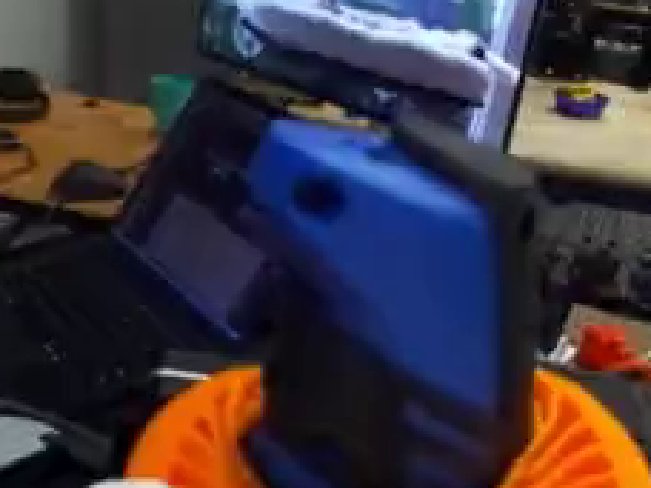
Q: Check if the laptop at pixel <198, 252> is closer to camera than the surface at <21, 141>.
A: yep
